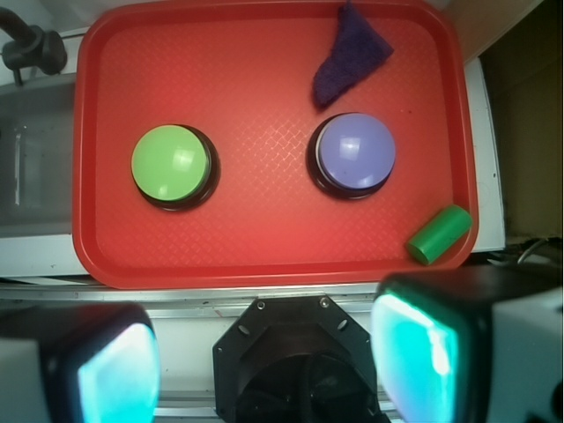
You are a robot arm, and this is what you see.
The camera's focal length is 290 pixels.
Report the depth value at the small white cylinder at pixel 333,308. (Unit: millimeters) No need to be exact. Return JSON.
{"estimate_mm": null}
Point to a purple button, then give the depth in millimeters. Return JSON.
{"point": [354, 150], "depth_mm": 264}
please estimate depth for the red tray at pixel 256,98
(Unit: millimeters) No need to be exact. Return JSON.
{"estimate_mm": 302}
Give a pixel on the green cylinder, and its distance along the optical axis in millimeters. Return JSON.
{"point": [439, 233], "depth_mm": 269}
